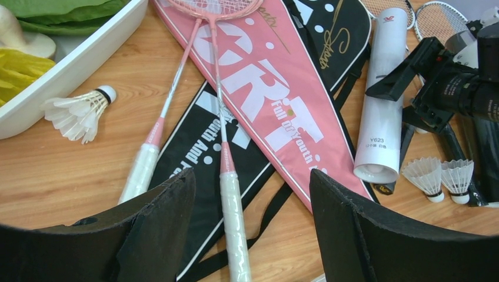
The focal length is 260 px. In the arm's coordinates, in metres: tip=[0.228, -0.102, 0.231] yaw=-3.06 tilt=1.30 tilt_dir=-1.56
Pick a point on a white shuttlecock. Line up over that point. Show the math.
White shuttlecock: at (73, 114)
Where the gripper would land: (212, 215)
Gap right in the picture ≈ -0.178 m
Gap up in the picture ≈ 0.106 m
Picture right, in the arm's axes = (cos(yaw), sin(yaw)) = (cos(-3.06), sin(-3.06)) = (-0.997, -0.082)
Picture up, in the arm's axes = (-sin(yaw), cos(yaw)) = (0.082, -0.997)
Move = gap right × picture right + gap up × picture up = -0.178 × (-0.997, -0.082) + 0.106 × (0.082, -0.997) = (0.186, -0.091) m
Target = tip + move = (0.228, -0.102) + (0.186, -0.091) = (0.414, -0.193) m
Distance to move = √(0.186² + (-0.091)²) = 0.207 m
Lined up to begin with (within 0.02 m)? 0.207 ≥ 0.02, so no
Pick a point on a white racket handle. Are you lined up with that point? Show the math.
White racket handle: at (146, 158)
Where the gripper would land: (212, 215)
Gap right in the picture ≈ -0.089 m
Gap up in the picture ≈ 0.061 m
Picture right, in the arm's axes = (cos(yaw), sin(yaw)) = (cos(-3.06), sin(-3.06)) = (-0.997, -0.082)
Picture up, in the arm's axes = (-sin(yaw), cos(yaw)) = (0.082, -0.997)
Move = gap right × picture right + gap up × picture up = -0.089 × (-0.997, -0.082) + 0.061 × (0.082, -0.997) = (0.094, -0.054) m
Target = tip + move = (0.228, -0.102) + (0.094, -0.054) = (0.322, -0.156) m
Distance to move = √(0.094² + (-0.054)²) = 0.108 m
Lined up (within 0.02 m)? 0.108 ≥ 0.02, so no
